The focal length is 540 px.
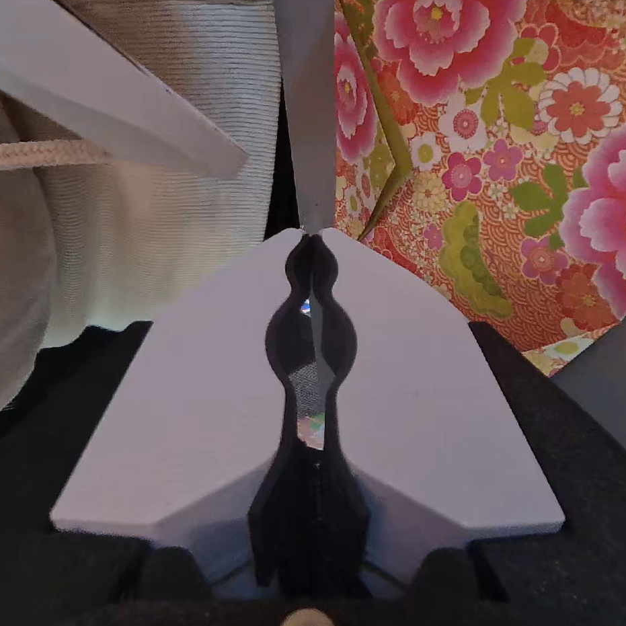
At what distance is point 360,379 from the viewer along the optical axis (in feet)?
0.279

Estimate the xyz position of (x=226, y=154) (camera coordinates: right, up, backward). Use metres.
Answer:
(-0.017, 0.031, -0.103)

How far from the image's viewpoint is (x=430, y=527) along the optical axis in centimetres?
6.7

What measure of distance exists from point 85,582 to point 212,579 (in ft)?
0.064

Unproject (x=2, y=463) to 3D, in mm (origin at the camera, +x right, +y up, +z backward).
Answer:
(-40, -19, -73)

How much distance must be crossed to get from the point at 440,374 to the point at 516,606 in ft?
0.112

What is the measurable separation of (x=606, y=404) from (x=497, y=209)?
4.2 cm

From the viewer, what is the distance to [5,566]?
0.204 ft

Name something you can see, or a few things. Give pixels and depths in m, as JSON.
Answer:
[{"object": "floral paper", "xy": [510, 113], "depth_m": 0.098}]

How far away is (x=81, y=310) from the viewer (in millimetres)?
251

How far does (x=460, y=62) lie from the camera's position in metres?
0.102

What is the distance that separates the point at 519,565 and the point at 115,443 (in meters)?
0.052

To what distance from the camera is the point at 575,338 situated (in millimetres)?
102

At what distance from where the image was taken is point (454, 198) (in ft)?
0.368

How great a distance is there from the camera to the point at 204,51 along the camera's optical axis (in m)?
0.168
